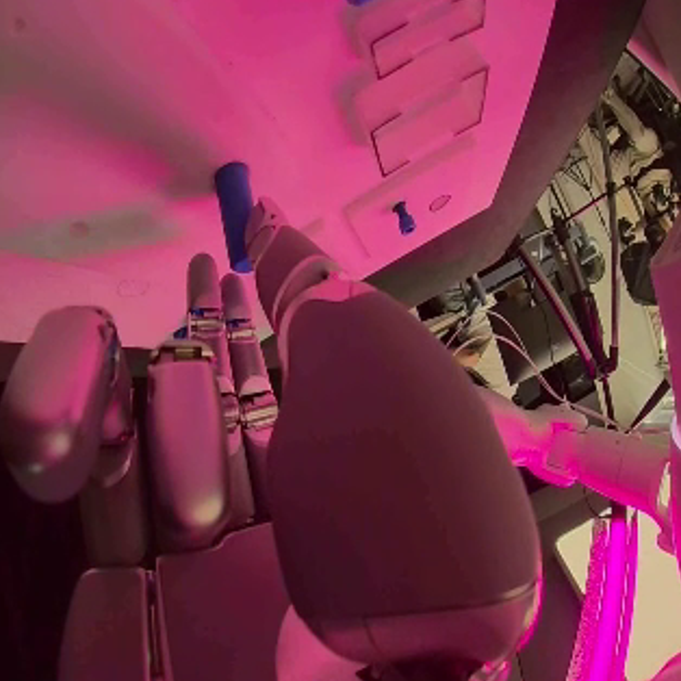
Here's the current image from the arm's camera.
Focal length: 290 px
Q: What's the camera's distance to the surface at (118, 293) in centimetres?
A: Around 16.3 centimeters.
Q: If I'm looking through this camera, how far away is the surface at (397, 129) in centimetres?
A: Around 13.2 centimeters.
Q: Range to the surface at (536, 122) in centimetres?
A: Around 20.5 centimeters.
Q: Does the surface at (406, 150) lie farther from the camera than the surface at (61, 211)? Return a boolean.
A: True
